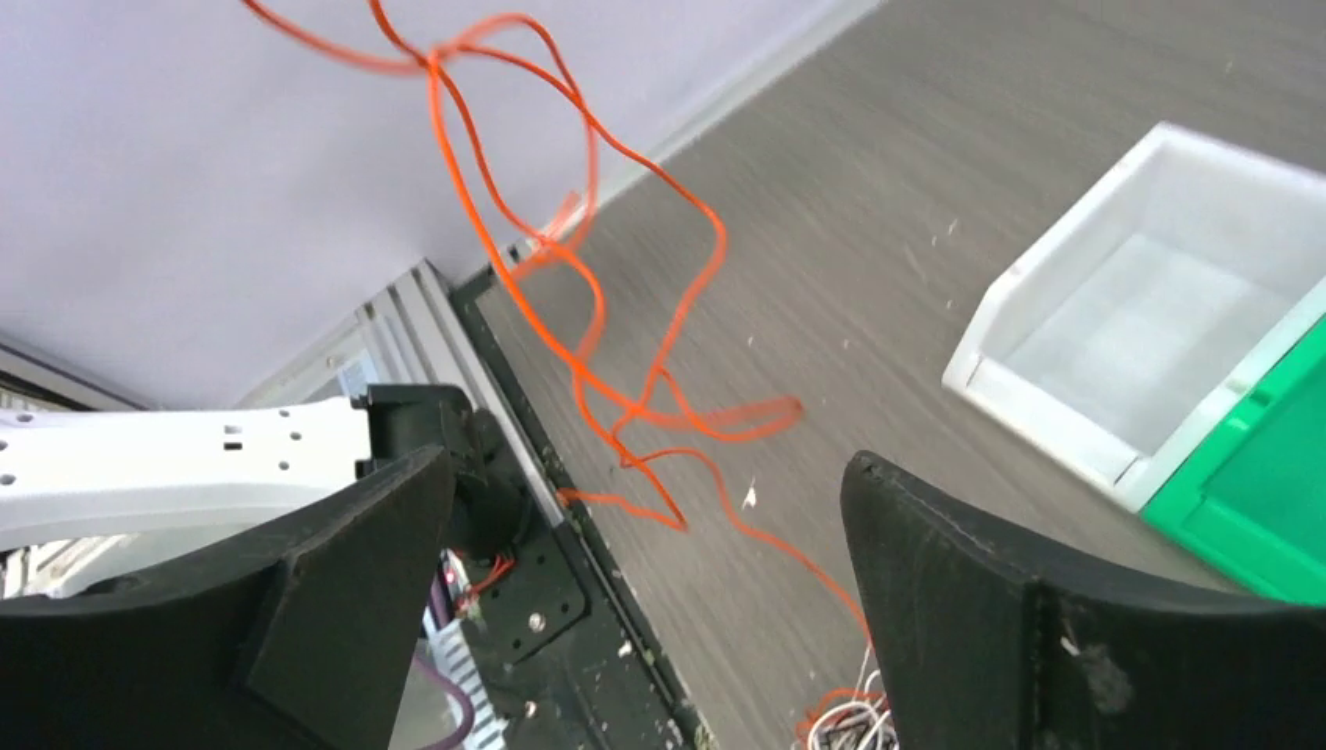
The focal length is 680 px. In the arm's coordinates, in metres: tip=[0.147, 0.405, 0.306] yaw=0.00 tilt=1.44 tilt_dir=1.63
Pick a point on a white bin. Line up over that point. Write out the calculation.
White bin: pixel (1139, 319)
Spot straight below the gripper: (829, 669)
Offset right in the picture ≈ 0.212 m
Offset up in the picture ≈ 0.184 m
Picture right, in the arm's axes = (cos(yaw), sin(yaw)) = (cos(0.00), sin(0.00)) = (1.000, 0.000)
Picture up, in the arm's axes = (-sin(yaw), cos(yaw)) = (0.000, 1.000)
Move = offset right * picture right + offset up * picture up = 0.212 * (1.000, 0.000) + 0.184 * (0.000, 1.000) = (0.212, 0.184) m
Goal = tip + move = (0.147, 0.405) + (0.212, 0.184) = (0.359, 0.589) m
Distance to move = sqrt(0.212^2 + 0.184^2) = 0.281 m
Lined up already (within 0.02 m)? 0.281 >= 0.02, so no
